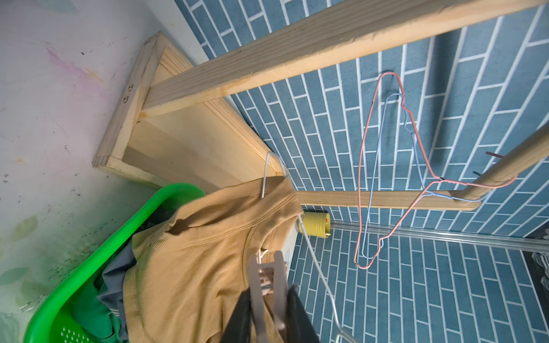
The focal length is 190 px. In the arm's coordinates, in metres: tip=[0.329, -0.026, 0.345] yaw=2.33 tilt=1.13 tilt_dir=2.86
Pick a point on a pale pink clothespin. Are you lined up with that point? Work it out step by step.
Pale pink clothespin: at (267, 282)
Where the gripper would land, going straight down: (50, 227)
Error right in the picture ≈ -0.007 m (as if seen from straight overhead; perspective puts the point's pixel right of the landing spot)
Error up in the picture ≈ 0.009 m (as if seen from straight overhead; perspective puts the point's pixel below the landing spot)
Picture right, in the arm's axes = (cos(yaw), sin(yaw)) = (cos(2.33), sin(2.33)) = (-0.688, 0.725)
Picture up, in the arm's axes = (-sin(yaw), cos(yaw)) = (-0.725, -0.688)
Move = error right × picture right + error up × picture up = -0.007 × (-0.688, 0.725) + 0.009 × (-0.725, -0.688) = (-0.002, -0.011) m
Target = tip + move = (0.329, -0.026) + (-0.002, -0.011) = (0.327, -0.037) m
Distance to move = √((-0.002)² + (-0.011)²) = 0.011 m
Lined up (within 0.02 m)? 0.011 < 0.02, so yes
